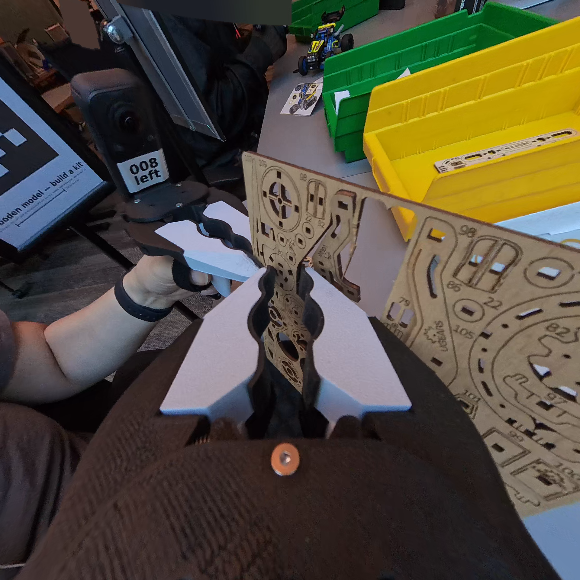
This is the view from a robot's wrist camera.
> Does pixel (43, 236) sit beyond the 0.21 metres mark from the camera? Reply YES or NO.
YES
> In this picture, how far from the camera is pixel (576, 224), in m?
0.242
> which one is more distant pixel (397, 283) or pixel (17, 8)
pixel (17, 8)
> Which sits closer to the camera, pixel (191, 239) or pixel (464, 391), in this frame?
pixel (464, 391)
